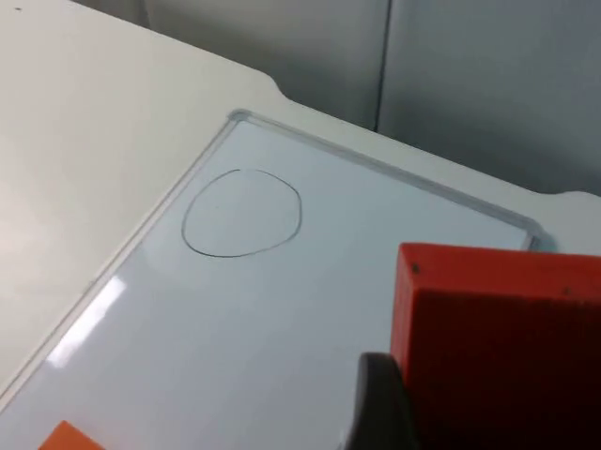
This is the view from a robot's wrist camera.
I want to know how far the spot at x=511, y=397 is from the camera. (Unit: centimetres) -> 10.1 cm
How much distance separates the camera from the spot at x=417, y=231 (centimetres)? -> 62.9 cm
What distance is the whiteboard at x=310, y=309 from the camera at (centimetres)? -> 57.3 cm
Camera-to-orange cube at x=502, y=342 range (centimetres)? -> 9.7 cm
